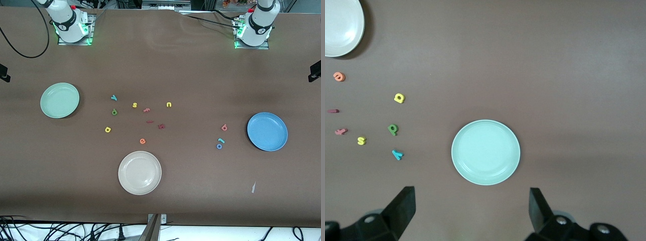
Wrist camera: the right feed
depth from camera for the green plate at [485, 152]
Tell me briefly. I'd say 58.2 cm.
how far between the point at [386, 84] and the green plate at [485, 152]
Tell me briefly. Best guess: 35.0 cm.
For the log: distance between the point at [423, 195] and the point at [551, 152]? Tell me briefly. It comes to 42.4 cm.
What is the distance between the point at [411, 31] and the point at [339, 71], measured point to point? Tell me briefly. Looks like 24.4 cm.
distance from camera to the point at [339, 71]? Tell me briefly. It's roughly 55.9 cm from the lens.
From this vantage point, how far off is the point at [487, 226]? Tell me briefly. I'd say 63.1 cm.
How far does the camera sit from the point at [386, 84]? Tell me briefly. 56.1 cm, roughly.
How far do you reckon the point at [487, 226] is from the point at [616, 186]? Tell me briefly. Close to 42.3 cm.
